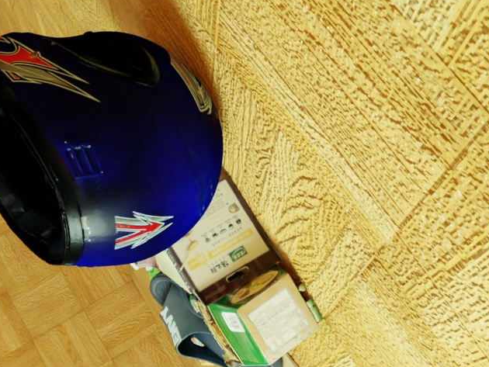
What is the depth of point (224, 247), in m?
0.849
